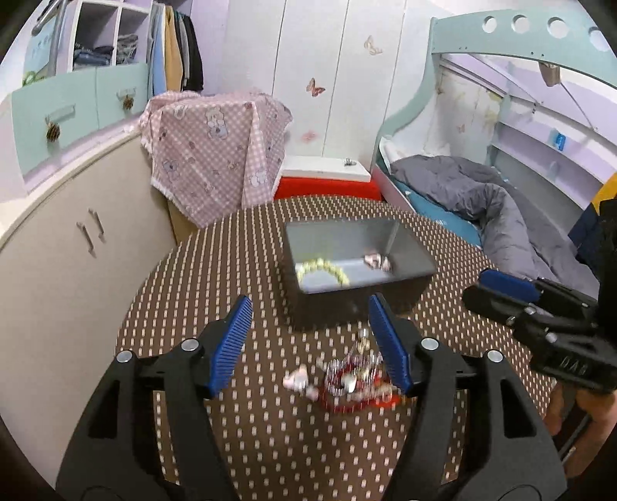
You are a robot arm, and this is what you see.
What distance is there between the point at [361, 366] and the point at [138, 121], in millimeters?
The distance is about 1027 millimeters.
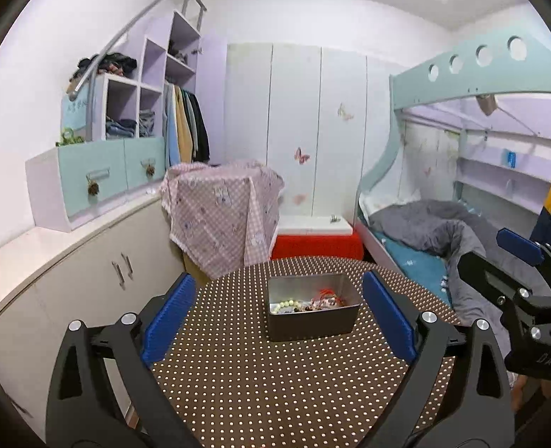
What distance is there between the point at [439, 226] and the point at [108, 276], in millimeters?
The distance is about 1586 millimeters.
